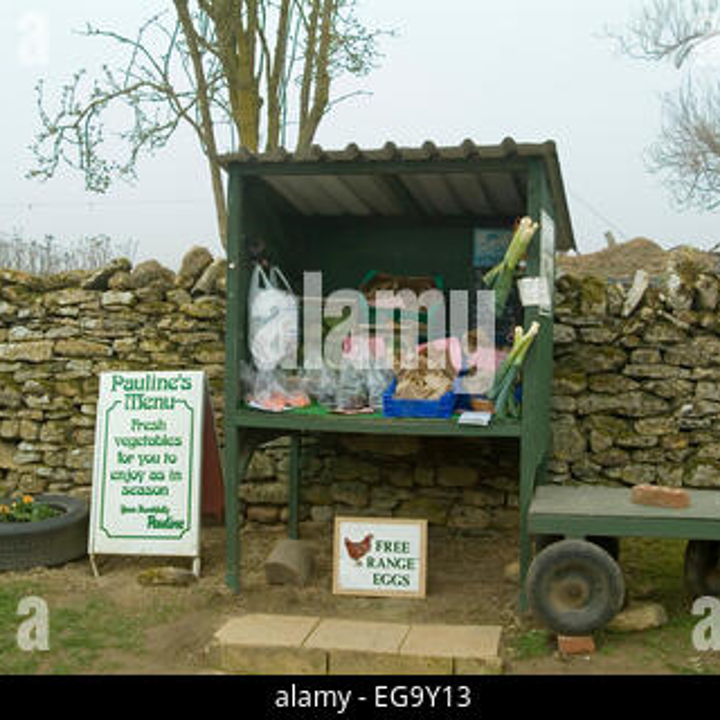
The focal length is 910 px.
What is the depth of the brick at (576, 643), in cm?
421.9
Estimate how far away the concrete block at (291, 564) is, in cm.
537.9
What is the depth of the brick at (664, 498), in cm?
446.5
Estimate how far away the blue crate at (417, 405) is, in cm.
498.8
